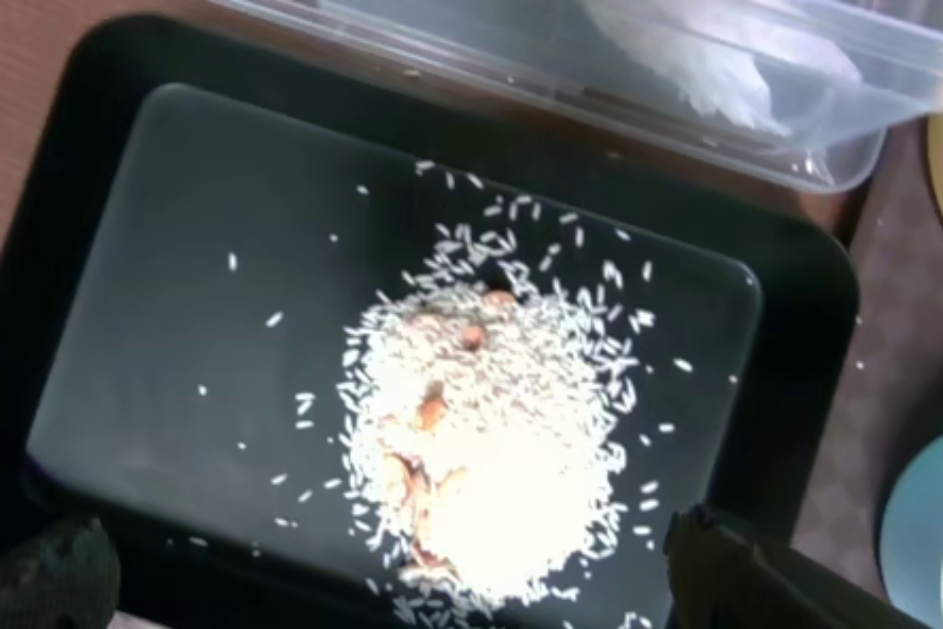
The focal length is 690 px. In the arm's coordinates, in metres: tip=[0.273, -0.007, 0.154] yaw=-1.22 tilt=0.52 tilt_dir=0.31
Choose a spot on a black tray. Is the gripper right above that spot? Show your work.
Black tray: pixel (241, 139)
Where the gripper would land: (373, 424)
Error right in the image ≈ -0.052 m
Error up in the image ≈ 0.106 m
Image right, in the arm's axes = (cos(yaw), sin(yaw)) = (cos(-1.22), sin(-1.22)) = (0.344, -0.939)
Image up, in the arm's axes = (-sin(yaw), cos(yaw)) = (0.939, 0.344)
Move = error right * image right + error up * image up = -0.052 * (0.344, -0.939) + 0.106 * (0.939, 0.344) = (0.082, 0.085) m
New position = tip + move = (0.273, -0.007) + (0.082, 0.085) = (0.355, 0.078) m
Distance to move = sqrt(0.082^2 + 0.085^2) = 0.118 m
Lined up (within 0.02 m)? 0.118 >= 0.02, so no
